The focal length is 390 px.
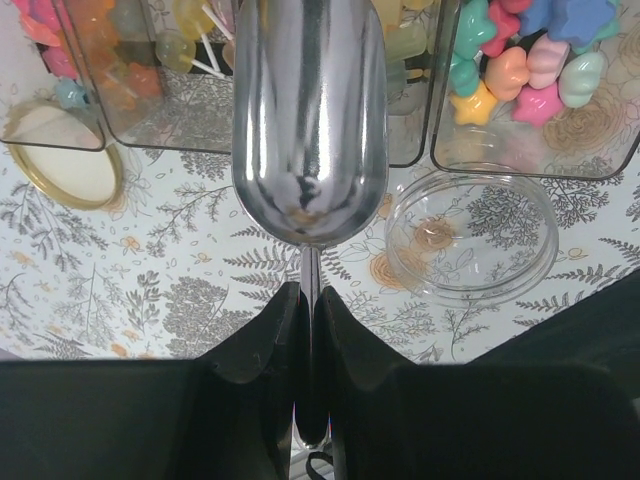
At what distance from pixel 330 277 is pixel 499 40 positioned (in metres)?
0.196

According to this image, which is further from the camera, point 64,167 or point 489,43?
point 64,167

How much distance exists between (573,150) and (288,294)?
18.9 cm

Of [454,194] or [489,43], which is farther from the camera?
[454,194]

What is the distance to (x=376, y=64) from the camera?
4.09 inches

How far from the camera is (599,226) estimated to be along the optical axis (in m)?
0.239

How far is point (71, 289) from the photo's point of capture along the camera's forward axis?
40.3cm

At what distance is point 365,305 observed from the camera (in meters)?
0.325

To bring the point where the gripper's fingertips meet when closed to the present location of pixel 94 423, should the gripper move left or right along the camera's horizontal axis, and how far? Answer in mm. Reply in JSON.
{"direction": "left", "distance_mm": 16}

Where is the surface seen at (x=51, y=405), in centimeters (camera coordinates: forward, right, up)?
(3.2, -2.1, -1.3)

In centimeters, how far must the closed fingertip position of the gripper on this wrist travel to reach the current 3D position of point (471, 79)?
12.7

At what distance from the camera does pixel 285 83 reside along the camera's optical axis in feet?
0.334

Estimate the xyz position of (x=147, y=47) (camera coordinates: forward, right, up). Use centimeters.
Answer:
(22.8, -9.7, 11.5)

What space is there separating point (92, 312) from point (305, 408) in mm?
395

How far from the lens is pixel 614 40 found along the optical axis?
18.1 cm

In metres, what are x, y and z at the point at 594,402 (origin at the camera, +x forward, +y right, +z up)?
(0.032, 0.023, -0.013)

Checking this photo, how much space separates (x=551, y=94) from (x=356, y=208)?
0.142 meters

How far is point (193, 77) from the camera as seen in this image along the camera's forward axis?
0.235 m

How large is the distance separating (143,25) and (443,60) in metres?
0.166

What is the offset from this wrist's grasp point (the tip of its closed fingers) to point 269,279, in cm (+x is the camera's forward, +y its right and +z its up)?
(18.1, -3.5, -1.2)

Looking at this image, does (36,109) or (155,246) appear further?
(155,246)

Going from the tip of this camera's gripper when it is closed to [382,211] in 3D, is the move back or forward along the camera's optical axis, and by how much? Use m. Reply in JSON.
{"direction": "forward", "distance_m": 0.117}

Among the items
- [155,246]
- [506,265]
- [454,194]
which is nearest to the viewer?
[454,194]

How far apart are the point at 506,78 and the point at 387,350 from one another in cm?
15.8

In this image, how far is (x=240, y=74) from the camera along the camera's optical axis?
10.5cm

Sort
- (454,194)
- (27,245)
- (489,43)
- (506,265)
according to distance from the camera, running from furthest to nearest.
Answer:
(27,245) > (506,265) > (454,194) > (489,43)

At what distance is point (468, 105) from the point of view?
19.5 cm
